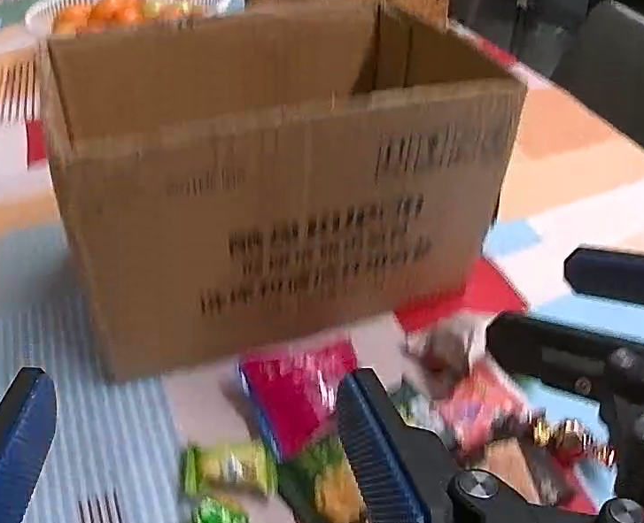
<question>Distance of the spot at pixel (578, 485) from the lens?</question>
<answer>26.2 cm.</answer>
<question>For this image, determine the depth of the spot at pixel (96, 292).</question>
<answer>22.9 cm.</answer>
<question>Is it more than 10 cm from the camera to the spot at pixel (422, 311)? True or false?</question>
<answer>True.</answer>
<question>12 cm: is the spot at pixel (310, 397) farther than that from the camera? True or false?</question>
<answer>True.</answer>
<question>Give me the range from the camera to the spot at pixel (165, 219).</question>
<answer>21.8 cm.</answer>
